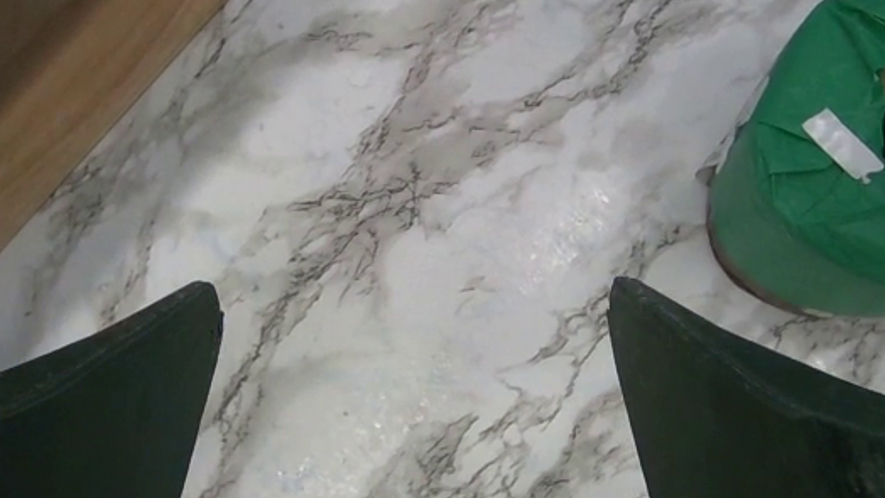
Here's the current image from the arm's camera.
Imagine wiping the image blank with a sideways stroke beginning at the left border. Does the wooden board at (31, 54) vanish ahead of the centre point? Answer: yes
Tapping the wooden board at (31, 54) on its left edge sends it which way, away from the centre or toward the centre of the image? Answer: toward the centre
